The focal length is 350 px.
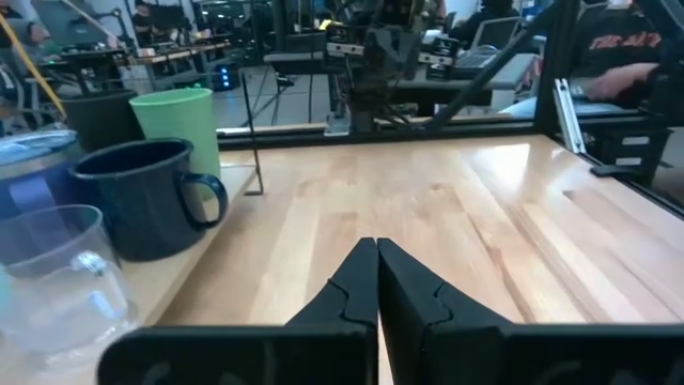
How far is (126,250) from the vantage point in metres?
0.31

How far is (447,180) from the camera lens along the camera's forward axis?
1.731 ft

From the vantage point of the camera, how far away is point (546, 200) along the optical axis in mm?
452

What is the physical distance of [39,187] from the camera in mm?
269

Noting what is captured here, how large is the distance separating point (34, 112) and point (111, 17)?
1394 millimetres

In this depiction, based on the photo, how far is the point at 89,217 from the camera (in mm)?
234

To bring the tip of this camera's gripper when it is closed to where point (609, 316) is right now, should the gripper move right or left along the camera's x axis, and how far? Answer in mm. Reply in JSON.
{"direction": "right", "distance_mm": 205}

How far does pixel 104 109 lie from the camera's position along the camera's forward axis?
36.4 centimetres

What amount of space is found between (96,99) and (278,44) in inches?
35.37

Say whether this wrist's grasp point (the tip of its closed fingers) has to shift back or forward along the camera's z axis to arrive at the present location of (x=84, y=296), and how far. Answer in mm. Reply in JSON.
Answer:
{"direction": "forward", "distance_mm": 92}

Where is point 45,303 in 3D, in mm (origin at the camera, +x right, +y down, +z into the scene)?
(-172, 61, 196)

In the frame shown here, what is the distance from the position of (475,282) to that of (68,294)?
0.31m

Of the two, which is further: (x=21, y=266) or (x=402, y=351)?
(x=21, y=266)

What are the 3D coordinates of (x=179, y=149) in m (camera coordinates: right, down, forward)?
(-0.163, -0.046, 0.340)

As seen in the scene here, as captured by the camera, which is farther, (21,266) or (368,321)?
(21,266)

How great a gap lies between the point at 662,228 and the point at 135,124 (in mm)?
598

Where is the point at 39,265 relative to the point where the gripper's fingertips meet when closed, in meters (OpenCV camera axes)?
(-0.177, 0.019, 0.077)

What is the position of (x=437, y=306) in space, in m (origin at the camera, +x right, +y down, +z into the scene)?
(0.017, 0.020, 0.064)

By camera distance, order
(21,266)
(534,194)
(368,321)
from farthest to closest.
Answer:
(534,194), (21,266), (368,321)

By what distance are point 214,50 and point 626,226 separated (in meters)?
5.10

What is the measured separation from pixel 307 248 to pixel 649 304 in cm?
31.7

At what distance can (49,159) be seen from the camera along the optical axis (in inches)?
11.26

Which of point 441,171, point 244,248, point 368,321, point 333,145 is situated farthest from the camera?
point 333,145

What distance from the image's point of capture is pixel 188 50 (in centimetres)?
444.2

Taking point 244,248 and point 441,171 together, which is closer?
point 244,248

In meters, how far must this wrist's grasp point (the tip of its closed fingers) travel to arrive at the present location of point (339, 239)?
0.30

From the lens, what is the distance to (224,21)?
4514mm
